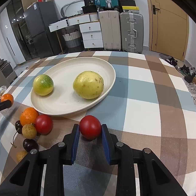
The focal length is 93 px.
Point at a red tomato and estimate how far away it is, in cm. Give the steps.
Position in the image: (90, 127)
Edge pixels: (84, 116), (95, 138)
Apparent size = √((95 - 84)² + (138 - 116)²) = 25 px
Actual size ≈ 3.4 cm
Depth = focal length × actual size / apparent size = 93 × 3.4 / 25 = 12.6 cm
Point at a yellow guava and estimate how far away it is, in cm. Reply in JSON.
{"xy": [88, 85], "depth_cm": 15.8}
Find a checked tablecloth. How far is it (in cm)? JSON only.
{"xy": [146, 105], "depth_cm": 16.2}
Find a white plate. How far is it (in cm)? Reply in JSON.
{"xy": [61, 105], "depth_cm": 19.5}
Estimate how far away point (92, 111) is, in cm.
17.6
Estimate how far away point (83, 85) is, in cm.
16.0
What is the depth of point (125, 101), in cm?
17.8
